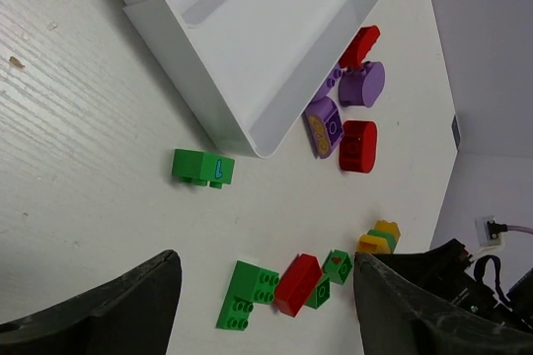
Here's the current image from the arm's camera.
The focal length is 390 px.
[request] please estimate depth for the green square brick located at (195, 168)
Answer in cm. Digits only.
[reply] 27.1
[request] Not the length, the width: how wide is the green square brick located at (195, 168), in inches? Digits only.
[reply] 1.0
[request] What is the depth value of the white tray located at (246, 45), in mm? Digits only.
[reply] 319
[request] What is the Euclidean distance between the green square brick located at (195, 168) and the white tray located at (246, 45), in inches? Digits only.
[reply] 4.8
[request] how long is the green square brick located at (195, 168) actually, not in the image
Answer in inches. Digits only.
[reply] 1.7
